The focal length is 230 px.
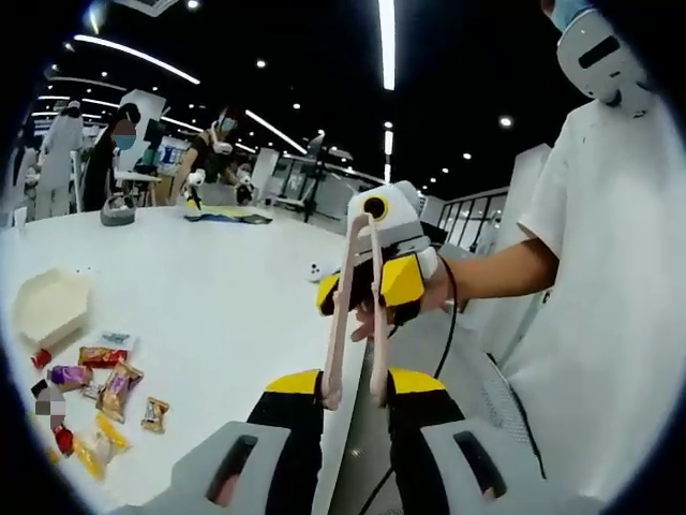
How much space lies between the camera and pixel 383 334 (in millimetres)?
109

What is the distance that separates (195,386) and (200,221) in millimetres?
913

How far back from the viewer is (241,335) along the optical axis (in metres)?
0.341

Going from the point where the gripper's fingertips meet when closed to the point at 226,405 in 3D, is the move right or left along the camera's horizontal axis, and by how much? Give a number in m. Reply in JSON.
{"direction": "left", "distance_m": 0.144}

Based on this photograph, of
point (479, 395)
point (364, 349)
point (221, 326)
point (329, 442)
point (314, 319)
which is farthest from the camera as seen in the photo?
point (314, 319)

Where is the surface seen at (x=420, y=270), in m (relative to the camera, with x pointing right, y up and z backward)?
(0.052, -0.005, -0.161)

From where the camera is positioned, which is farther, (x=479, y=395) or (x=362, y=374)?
(x=362, y=374)

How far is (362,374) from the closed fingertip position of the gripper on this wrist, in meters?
0.277

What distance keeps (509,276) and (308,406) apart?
324mm

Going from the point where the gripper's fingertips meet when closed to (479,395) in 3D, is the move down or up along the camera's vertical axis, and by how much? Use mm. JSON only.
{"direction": "down", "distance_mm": 87}

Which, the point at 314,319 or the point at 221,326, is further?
the point at 314,319

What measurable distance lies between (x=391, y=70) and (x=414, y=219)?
2.543 metres

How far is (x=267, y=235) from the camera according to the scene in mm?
1053

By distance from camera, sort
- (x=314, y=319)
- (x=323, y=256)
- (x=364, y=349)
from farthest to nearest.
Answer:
(x=323, y=256) > (x=314, y=319) > (x=364, y=349)

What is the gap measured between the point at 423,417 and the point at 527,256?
0.327 metres

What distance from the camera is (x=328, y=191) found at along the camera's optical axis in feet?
17.768

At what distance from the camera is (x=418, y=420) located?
0.204 feet

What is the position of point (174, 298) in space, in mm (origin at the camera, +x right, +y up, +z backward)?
(-337, -66, -337)

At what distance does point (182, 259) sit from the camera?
0.495m

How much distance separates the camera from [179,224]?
0.736 metres

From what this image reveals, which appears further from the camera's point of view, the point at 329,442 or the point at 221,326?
the point at 221,326

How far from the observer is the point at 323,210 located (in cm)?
551.0

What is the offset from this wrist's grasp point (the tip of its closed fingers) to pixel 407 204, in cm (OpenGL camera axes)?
(6.3, 11.2, -10.0)

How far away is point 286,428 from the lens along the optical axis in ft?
0.192

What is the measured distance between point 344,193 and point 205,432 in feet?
18.365

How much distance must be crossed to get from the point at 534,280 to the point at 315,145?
2118 millimetres

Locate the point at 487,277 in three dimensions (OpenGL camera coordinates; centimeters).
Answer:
(19.7, -1.9, -28.3)
